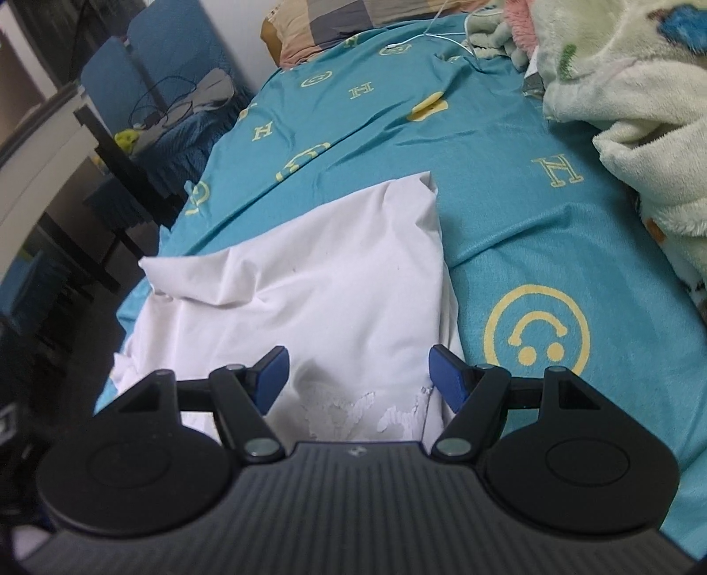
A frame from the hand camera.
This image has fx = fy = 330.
Tell me how far it is between point 187,283 and point 302,185. In centimetres, please. Answer in a sentence.
The actual distance between point 187,283 and point 302,185 is close to 17.9 centimetres.
Which is more close to camera, point 187,283 or point 268,69? Answer in a sentence.
Of point 187,283 and point 268,69, the one in front from the camera's view is point 187,283.
Need depth of point 503,223 from the camera. In centimetres, please. Answer in a sentence.
From the viewpoint of this photo, point 503,223 is 24.0 centimetres away.
